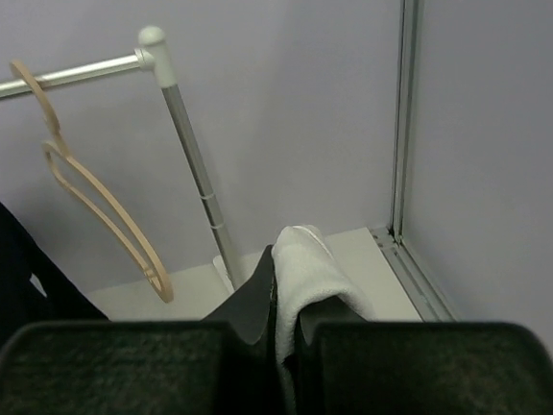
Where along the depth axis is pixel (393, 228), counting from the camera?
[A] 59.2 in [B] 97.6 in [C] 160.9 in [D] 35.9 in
D
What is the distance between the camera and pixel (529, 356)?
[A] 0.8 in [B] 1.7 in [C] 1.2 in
C
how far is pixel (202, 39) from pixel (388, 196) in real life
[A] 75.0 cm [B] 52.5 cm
B
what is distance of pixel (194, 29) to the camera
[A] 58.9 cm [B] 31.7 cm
A
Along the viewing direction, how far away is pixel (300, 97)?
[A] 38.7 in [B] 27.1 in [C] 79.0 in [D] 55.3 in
B
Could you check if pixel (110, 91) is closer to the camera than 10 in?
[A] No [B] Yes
A
